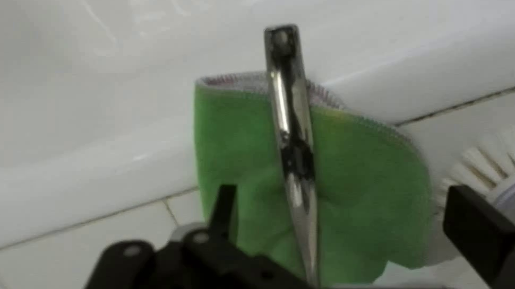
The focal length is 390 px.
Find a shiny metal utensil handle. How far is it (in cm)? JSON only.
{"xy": [293, 116], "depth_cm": 16.3}
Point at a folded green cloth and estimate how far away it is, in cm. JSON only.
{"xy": [368, 190], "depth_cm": 18.3}
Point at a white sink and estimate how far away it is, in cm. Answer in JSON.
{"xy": [60, 95], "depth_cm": 19.1}
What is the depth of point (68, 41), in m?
0.18
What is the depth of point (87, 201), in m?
0.19
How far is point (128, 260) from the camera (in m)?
0.10
